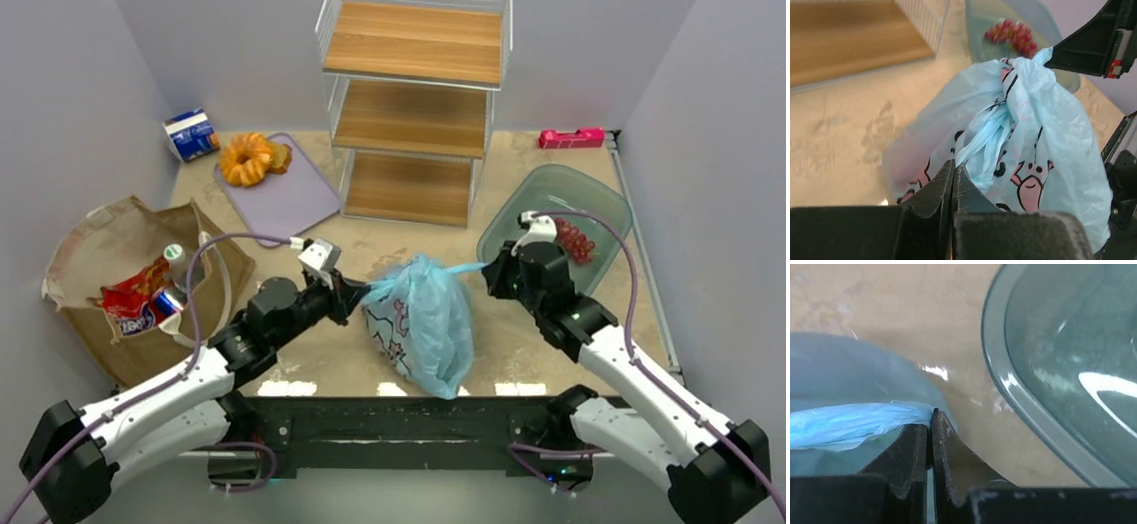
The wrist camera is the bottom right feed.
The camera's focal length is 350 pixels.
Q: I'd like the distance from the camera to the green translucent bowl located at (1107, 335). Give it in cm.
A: 28.9 cm
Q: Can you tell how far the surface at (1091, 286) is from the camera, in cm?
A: 29.5 cm
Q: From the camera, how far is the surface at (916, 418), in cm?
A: 13.4 cm
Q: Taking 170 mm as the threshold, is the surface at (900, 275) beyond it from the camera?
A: yes
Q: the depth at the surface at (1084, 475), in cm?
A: 20.9 cm
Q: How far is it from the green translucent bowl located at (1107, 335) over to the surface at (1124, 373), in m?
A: 0.033 m
